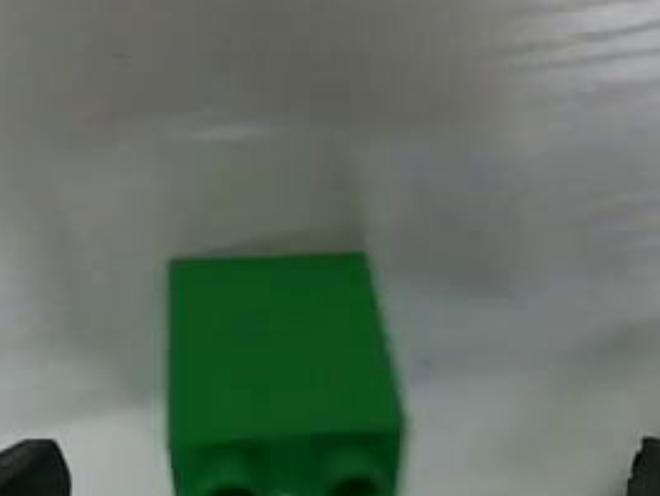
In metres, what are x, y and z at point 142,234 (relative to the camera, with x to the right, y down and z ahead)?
(-0.028, -0.002, 0.149)

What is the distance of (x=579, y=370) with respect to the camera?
7.00 inches

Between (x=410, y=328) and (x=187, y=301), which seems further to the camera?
(x=410, y=328)

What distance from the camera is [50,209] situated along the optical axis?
14.4 centimetres

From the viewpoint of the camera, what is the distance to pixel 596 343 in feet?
0.570

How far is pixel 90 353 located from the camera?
0.530 feet

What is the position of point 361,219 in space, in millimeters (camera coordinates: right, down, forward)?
(5, -4, 152)

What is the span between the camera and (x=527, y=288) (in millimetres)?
164

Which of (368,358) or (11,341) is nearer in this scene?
(368,358)

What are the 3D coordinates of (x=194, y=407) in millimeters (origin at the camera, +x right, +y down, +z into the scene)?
(-18, 21, 126)

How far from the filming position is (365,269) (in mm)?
152

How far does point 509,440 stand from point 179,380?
0.267 ft

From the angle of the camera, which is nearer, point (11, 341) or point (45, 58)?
point (45, 58)

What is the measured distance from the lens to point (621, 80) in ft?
0.468

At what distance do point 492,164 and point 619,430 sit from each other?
0.071 metres

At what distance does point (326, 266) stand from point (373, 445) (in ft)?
0.116

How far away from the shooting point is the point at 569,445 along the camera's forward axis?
0.190 meters

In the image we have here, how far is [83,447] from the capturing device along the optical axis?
0.573 ft

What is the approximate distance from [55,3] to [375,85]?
0.142 feet

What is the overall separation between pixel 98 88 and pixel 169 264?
0.030m
